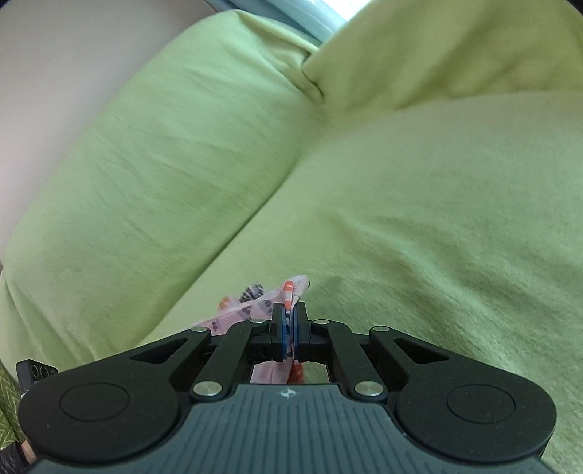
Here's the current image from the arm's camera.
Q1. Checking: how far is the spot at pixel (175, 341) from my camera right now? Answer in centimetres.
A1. 7.7

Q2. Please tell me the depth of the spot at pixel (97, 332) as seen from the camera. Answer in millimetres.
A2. 460

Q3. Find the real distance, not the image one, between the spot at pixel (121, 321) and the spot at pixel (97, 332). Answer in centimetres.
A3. 7.8

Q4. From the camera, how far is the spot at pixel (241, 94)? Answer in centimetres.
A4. 46.7

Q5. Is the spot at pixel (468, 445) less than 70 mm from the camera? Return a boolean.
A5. true

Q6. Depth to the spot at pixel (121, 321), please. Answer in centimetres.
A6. 46.7

